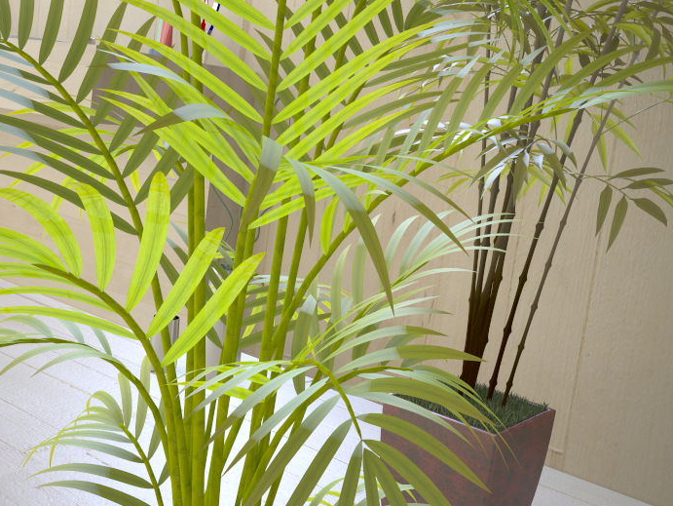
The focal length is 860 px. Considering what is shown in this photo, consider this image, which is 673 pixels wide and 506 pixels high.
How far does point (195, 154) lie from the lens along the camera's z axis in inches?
24.0

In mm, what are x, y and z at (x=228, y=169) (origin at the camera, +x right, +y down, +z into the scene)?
(-294, -228, 2332)

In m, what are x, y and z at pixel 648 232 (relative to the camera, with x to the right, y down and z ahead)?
(0.62, -0.04, 1.72)

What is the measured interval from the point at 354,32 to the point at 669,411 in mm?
1337

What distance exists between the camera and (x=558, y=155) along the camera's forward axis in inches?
72.0

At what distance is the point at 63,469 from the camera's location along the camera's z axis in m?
0.86

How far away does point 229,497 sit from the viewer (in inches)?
60.3

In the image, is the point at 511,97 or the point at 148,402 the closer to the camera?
the point at 148,402

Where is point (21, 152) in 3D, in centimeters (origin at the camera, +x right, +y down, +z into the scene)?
(-26, -8, 70)

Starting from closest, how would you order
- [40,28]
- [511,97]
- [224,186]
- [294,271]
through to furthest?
[224,186] < [294,271] < [511,97] < [40,28]

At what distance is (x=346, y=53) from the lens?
85.0 inches

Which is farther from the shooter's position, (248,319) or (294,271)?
(248,319)

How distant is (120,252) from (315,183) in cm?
200

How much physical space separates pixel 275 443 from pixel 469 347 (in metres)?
0.55

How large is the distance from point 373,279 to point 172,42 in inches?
39.0

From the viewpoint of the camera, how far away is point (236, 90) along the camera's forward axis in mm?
2295

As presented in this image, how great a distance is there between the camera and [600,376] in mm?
1799

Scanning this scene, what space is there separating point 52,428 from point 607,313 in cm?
115

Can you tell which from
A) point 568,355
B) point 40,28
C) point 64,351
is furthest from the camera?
point 40,28

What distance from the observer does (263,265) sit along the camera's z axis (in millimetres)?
2362

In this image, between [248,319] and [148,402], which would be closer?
[148,402]

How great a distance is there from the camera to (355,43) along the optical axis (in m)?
0.94

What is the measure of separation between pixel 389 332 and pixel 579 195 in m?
1.25
